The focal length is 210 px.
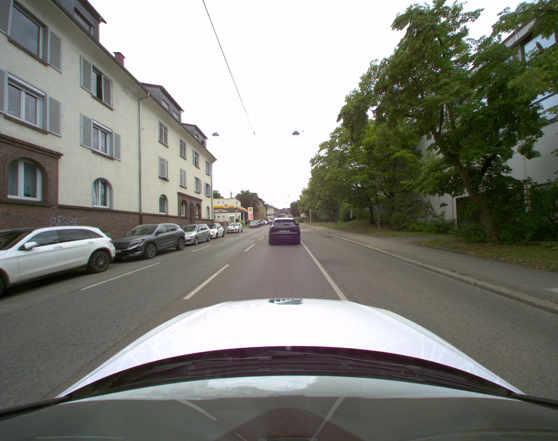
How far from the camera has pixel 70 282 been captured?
6.07 metres

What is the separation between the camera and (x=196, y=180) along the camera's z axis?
2598 centimetres

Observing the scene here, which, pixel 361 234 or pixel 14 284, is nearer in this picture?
pixel 14 284

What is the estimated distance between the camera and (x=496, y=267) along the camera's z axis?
17.9ft

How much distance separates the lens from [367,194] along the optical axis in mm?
18864

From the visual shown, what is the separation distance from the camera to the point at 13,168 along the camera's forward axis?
8.34m

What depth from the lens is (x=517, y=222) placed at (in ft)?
25.8

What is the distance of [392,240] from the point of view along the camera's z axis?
39.9 feet

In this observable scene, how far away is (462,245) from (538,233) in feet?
7.91

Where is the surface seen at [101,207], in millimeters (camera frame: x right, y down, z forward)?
(-10668, -701, 12253)

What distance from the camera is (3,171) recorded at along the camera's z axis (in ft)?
25.6

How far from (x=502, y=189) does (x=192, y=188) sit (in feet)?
81.6

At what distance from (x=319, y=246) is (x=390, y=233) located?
7.15 m

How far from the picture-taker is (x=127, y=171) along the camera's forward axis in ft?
46.4

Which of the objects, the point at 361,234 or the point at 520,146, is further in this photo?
the point at 361,234

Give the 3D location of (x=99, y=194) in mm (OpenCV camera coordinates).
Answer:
(-10726, -1427, 12182)

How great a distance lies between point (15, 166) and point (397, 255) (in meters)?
15.8

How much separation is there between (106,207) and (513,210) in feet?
64.7

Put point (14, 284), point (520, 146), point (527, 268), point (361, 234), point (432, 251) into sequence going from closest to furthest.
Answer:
1. point (14, 284)
2. point (527, 268)
3. point (432, 251)
4. point (520, 146)
5. point (361, 234)

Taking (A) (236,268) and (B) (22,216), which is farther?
(B) (22,216)

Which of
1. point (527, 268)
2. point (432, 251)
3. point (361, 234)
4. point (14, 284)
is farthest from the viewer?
point (361, 234)

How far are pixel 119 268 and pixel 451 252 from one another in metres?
12.3

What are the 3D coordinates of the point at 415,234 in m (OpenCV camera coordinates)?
(9.46, 1.05, 14.95)
